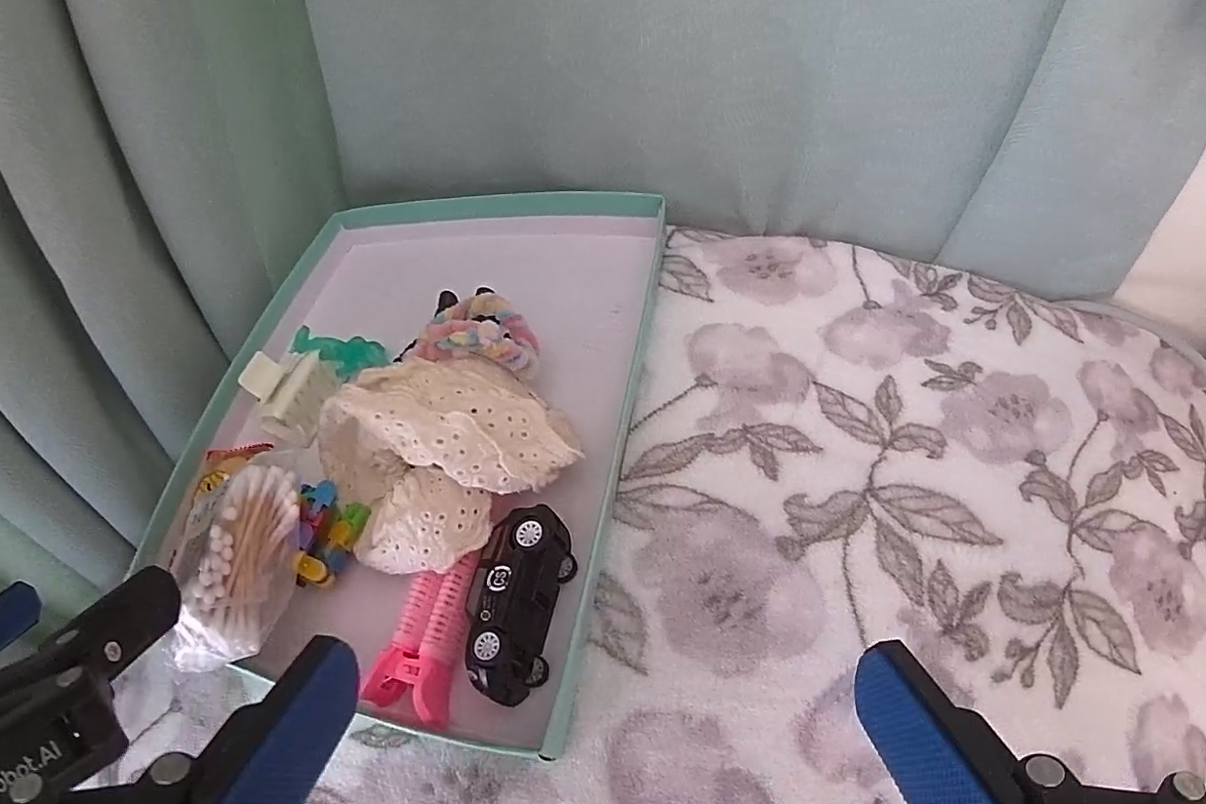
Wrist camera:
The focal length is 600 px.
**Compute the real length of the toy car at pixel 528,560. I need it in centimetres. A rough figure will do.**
Roughly 7 cm.

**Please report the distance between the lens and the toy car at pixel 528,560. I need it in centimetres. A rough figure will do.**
Its depth is about 21 cm.

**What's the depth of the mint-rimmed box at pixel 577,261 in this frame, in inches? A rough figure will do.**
13 in from the camera.

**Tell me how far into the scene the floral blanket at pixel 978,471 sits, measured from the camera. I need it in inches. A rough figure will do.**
Maybe 9 in.

